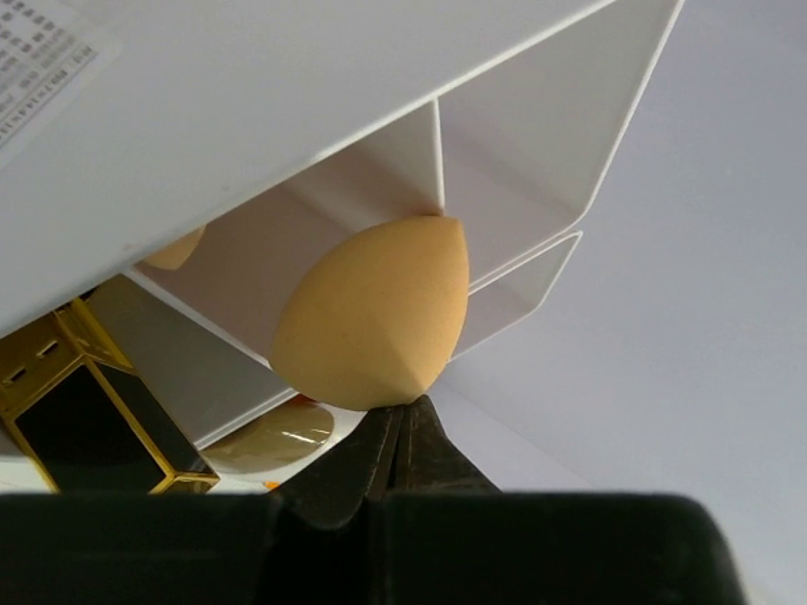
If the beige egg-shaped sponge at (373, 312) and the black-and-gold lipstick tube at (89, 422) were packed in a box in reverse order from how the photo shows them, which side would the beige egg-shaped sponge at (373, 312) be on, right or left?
left
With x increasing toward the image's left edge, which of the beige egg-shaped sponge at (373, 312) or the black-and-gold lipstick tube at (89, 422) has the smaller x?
the beige egg-shaped sponge
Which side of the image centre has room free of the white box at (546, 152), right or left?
left
